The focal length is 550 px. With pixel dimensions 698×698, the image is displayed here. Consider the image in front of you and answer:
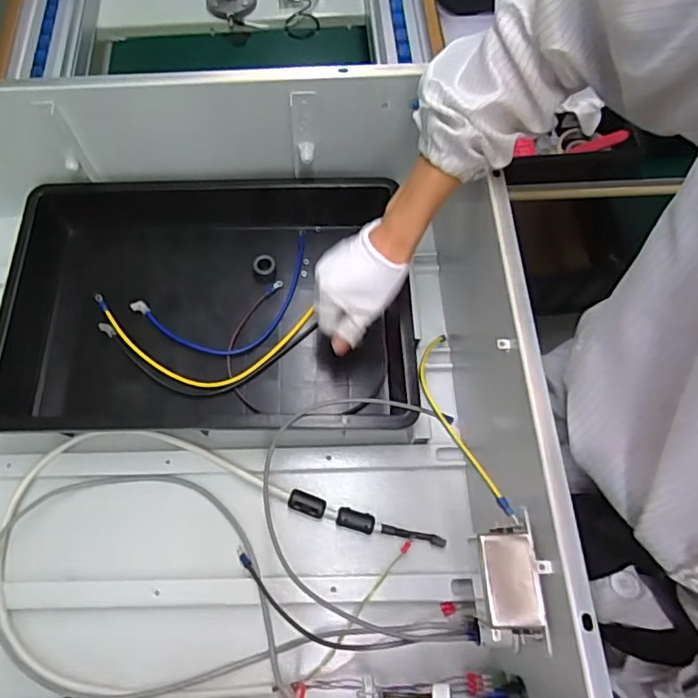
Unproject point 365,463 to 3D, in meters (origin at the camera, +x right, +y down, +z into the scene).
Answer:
(0.017, 0.122, 0.605)

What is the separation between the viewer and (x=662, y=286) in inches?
13.05

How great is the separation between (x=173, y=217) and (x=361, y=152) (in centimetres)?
25.3

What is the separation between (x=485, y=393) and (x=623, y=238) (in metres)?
0.708

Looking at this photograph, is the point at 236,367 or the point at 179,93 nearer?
the point at 179,93

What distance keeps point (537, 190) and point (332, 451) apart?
609 mm

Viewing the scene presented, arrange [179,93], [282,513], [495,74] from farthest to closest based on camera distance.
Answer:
1. [282,513]
2. [179,93]
3. [495,74]

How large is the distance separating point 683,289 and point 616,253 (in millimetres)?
933

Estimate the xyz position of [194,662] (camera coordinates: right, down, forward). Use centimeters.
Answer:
(-14.9, 29.9, 53.7)

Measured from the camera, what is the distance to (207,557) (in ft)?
1.859

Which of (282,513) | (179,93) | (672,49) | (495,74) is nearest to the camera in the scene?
(672,49)

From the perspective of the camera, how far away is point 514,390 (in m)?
0.635

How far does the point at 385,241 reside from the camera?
1.661 ft

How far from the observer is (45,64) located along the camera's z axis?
6.638ft

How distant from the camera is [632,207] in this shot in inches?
43.55

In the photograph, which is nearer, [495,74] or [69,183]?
[495,74]

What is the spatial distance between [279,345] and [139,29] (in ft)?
2.783

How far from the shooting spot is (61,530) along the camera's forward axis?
22.21 inches

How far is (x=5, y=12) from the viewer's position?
1.874 metres

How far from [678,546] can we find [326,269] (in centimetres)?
34.0

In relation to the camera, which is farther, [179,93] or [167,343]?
[167,343]

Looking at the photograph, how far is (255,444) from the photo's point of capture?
607 millimetres

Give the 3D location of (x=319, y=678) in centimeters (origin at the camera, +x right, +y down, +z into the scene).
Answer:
(-2.9, 30.7, 53.6)
